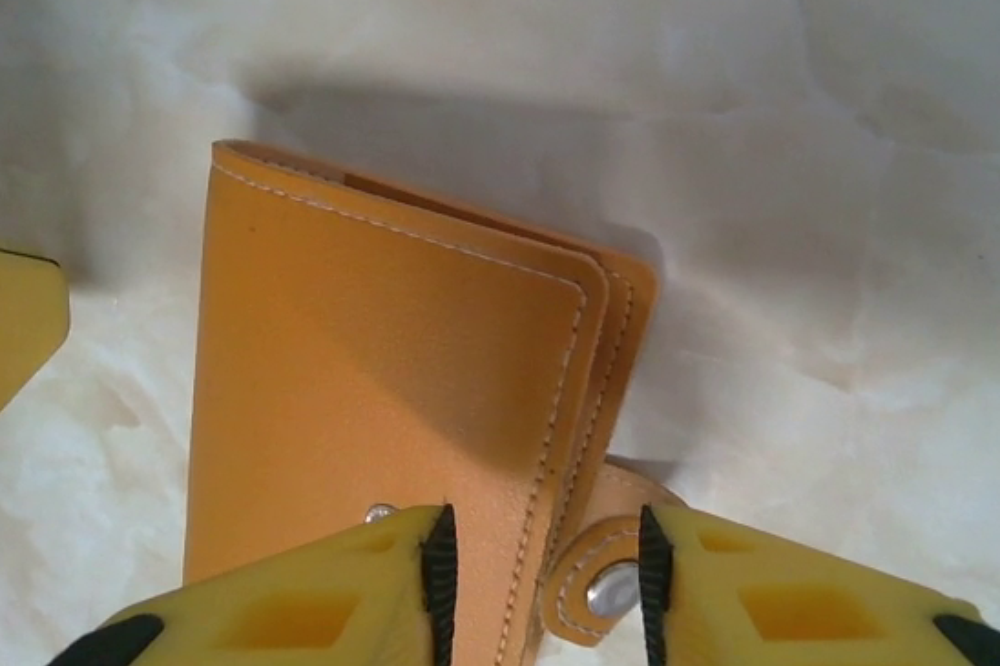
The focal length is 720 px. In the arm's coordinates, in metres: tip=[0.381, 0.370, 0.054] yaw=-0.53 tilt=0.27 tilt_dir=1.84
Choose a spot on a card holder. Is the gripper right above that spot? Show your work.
Card holder: pixel (389, 371)
Going straight down, the gripper lands at: (564, 490)
Error right in the image ≈ -0.027 m
Error up in the image ≈ 0.015 m
Image right, in the arm's axes = (cos(yaw), sin(yaw)) = (cos(-0.53), sin(-0.53)) = (0.863, -0.506)
Image up, in the arm's axes = (-sin(yaw), cos(yaw)) = (0.506, 0.863)
Move = error right × image right + error up × image up = -0.027 × (0.863, -0.506) + 0.015 × (0.506, 0.863) = (-0.016, 0.027) m
Goal = tip + move = (0.381, 0.370) + (-0.016, 0.027) = (0.365, 0.397) m
Length of the move = √((-0.016)² + 0.027²) = 0.031 m
Lined up (within 0.02 m)? 0.031 ≥ 0.02, so no
